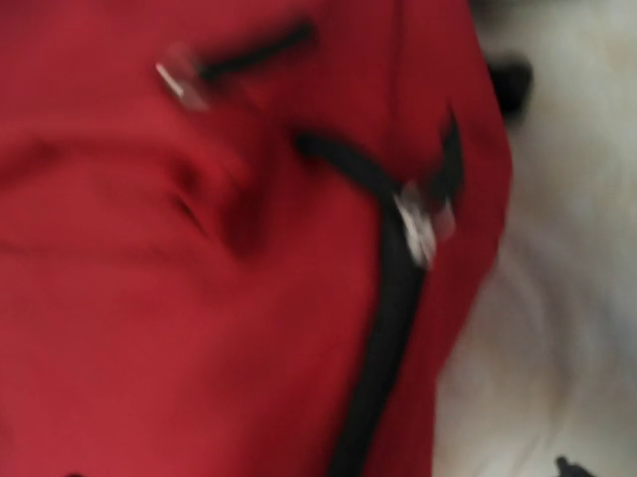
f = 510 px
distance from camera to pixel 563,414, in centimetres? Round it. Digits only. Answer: 20
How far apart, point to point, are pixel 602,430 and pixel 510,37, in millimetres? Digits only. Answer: 213
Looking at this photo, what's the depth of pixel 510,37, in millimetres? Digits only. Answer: 269
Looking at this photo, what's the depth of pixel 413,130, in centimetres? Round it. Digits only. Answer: 16
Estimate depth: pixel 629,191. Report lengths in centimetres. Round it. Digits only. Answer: 22
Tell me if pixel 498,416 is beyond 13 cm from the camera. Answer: Yes
